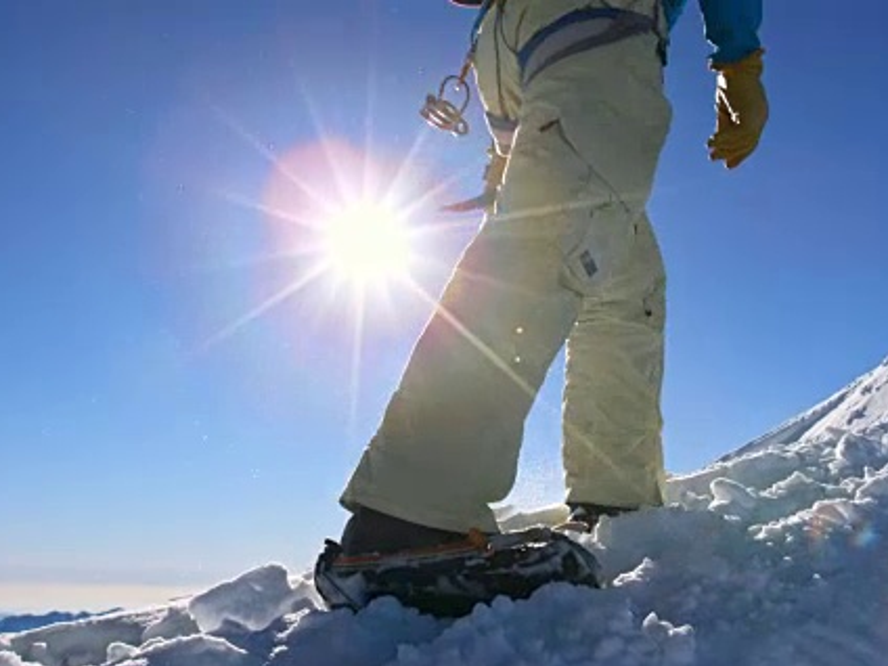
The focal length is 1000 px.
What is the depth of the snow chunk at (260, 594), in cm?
276.0
